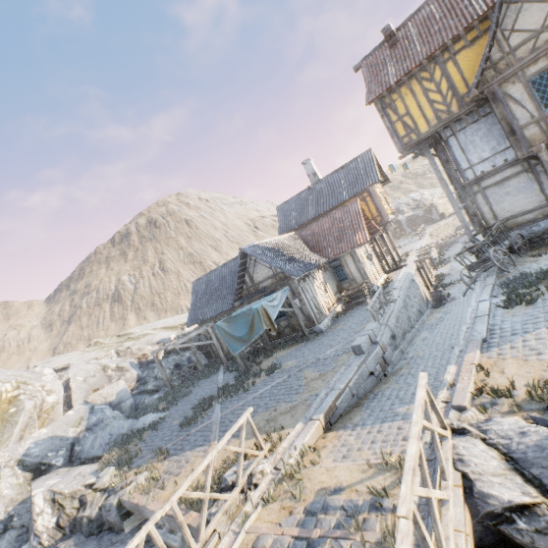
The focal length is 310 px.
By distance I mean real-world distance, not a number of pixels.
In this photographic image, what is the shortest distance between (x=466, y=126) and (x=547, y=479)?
15.2 m

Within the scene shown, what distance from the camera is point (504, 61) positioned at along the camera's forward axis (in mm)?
11734

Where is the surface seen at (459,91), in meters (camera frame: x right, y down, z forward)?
(8.40, -8.27, 14.18)

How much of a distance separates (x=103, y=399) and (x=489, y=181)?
2550 cm

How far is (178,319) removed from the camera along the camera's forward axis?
40.3m

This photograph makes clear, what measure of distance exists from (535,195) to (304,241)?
13692 mm

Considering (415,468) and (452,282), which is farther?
(452,282)

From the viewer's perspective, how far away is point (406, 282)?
65.7 feet

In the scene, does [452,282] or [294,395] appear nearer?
[294,395]

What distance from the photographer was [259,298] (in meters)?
19.5

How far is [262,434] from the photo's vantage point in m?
9.47

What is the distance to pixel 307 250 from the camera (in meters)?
22.6

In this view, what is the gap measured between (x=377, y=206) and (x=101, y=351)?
100 feet

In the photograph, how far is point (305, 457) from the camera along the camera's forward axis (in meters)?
7.49

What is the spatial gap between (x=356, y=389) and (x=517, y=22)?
1412 centimetres

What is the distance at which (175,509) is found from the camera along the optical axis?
564cm

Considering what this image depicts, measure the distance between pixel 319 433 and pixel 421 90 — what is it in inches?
620

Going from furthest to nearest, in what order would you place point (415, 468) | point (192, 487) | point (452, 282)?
point (452, 282) > point (192, 487) > point (415, 468)

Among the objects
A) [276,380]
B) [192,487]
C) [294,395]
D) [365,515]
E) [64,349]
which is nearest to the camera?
[365,515]

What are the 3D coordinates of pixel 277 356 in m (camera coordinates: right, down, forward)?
(0.18, 4.50, 17.41)

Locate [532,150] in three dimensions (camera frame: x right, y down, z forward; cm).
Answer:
(985, -470, 1200)

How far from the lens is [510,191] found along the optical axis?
48.1 feet

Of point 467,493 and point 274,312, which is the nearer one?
point 467,493
